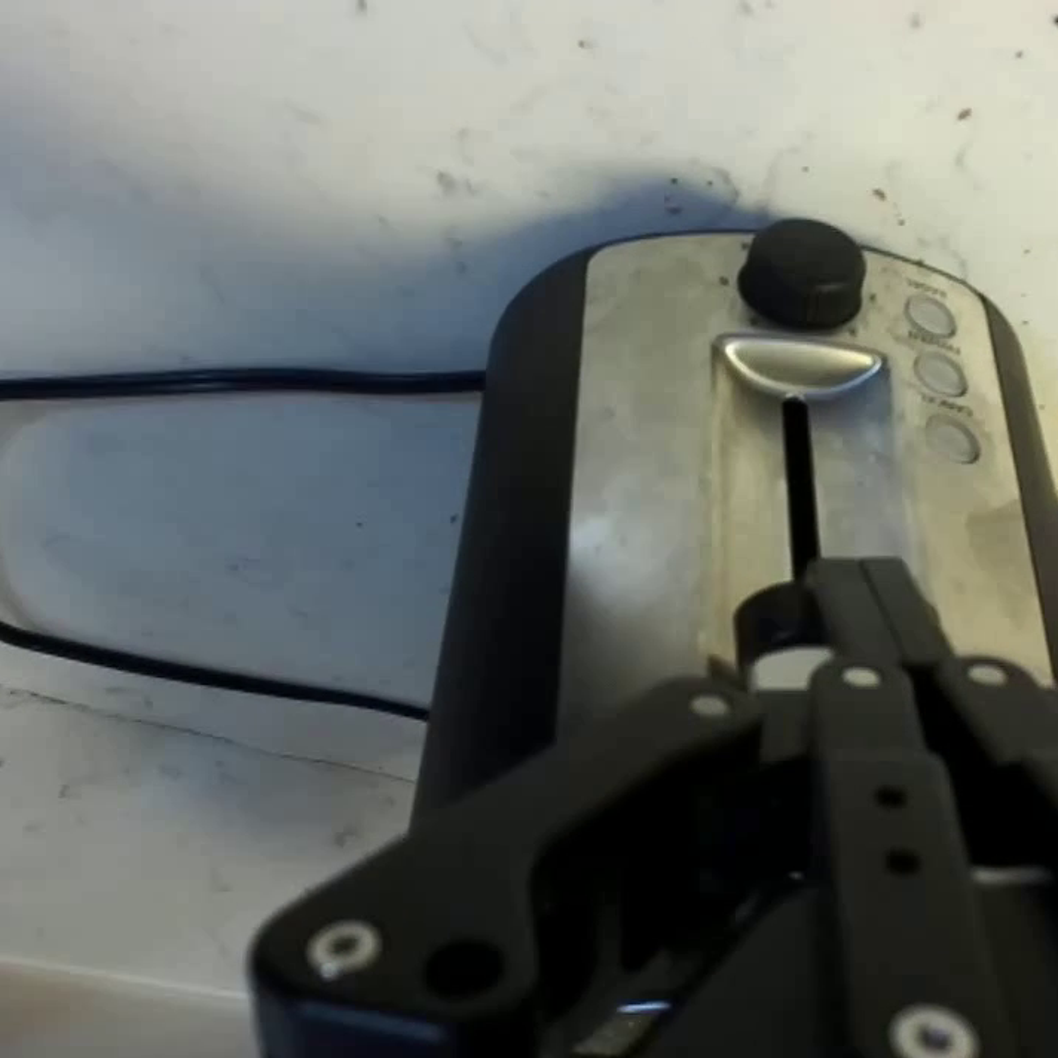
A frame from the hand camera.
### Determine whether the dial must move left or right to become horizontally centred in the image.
left

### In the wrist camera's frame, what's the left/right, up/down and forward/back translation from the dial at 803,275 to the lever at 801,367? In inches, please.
0.0 to the left; 0.8 down; 0.1 back

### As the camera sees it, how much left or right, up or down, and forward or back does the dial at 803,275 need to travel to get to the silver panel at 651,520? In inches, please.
1.3 to the left; 2.1 down; 1.3 back

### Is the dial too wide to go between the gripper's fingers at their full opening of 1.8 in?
No

